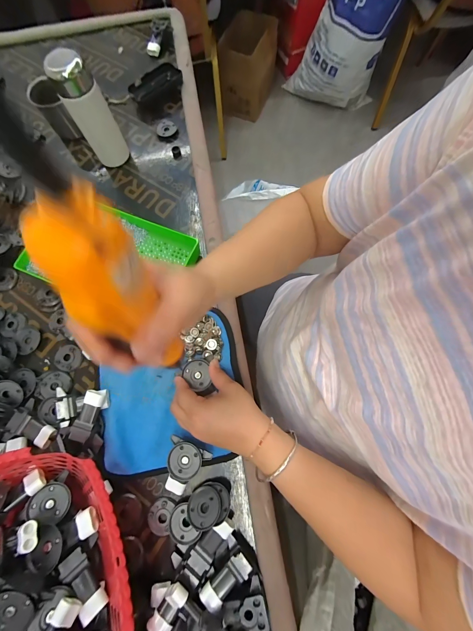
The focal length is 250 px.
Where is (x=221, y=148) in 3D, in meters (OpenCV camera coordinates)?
(-0.085, -0.951, 1.410)

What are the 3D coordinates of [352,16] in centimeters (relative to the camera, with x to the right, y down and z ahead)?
(56.1, -144.7, 119.6)

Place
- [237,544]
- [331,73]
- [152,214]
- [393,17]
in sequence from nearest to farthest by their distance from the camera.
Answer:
[237,544] → [152,214] → [393,17] → [331,73]

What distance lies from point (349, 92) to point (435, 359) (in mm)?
1969

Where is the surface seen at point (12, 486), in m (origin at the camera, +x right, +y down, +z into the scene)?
(-0.254, 0.194, 0.281)

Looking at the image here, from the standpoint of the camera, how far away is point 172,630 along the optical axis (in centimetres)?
27.0

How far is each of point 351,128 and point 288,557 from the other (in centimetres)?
201.3

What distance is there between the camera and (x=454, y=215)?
0.170 m

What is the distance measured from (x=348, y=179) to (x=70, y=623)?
1.677 ft

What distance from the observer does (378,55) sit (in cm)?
131.6

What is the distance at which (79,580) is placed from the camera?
0.867 ft

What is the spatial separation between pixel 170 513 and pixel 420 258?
15.39 inches

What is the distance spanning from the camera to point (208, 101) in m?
1.220

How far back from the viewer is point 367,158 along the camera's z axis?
237 millimetres

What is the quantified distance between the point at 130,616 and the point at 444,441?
31.7cm

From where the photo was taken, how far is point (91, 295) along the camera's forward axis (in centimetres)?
10.6

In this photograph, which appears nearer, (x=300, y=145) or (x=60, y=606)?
(x=60, y=606)

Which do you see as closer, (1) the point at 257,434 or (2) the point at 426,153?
(2) the point at 426,153

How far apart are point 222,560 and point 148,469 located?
143mm

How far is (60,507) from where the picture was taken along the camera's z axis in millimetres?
287

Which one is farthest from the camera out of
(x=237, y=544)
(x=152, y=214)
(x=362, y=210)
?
(x=152, y=214)

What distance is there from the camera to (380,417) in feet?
0.716
